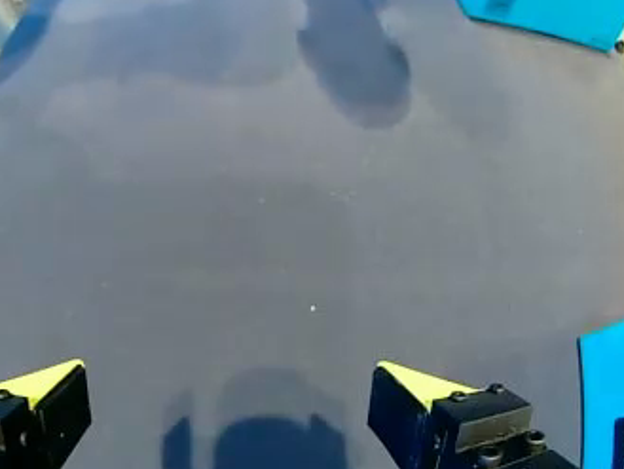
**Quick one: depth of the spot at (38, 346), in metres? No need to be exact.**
about 0.25 metres

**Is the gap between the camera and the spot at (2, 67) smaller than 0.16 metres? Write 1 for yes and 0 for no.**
0

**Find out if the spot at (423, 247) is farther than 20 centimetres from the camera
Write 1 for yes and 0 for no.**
1

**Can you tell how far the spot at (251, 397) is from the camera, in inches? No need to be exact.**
about 10 inches

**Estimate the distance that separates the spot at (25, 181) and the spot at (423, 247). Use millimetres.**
about 369 millimetres

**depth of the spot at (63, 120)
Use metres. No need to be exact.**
about 0.34 metres

